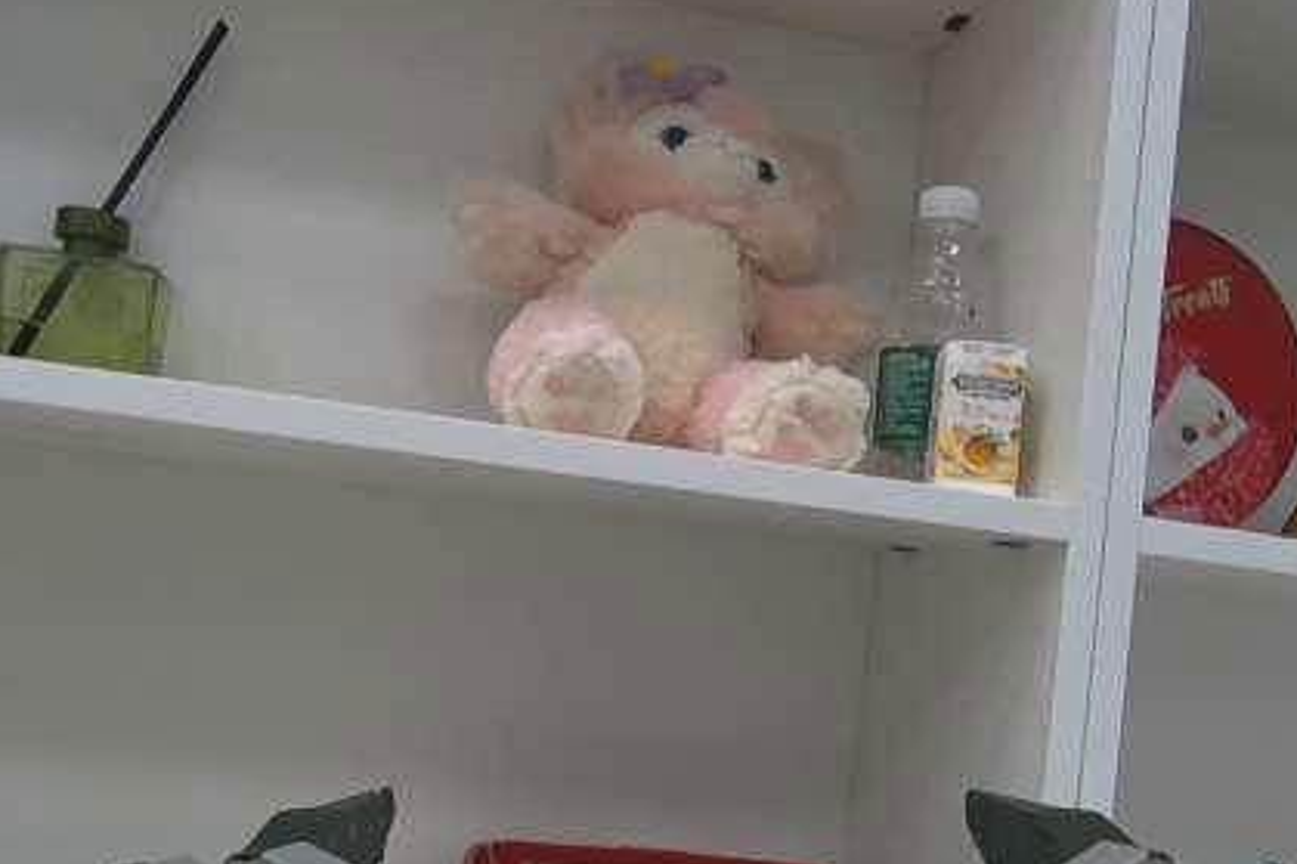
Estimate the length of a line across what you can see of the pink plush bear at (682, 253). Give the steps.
Actual size: about 22.0 cm
Endpoints: (458, 223), (820, 272)
Apparent size = sqrt((820 - 458)^2 + (272 - 223)^2) = 365 px
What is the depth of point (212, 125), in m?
0.741
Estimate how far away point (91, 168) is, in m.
0.727
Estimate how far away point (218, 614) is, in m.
0.733
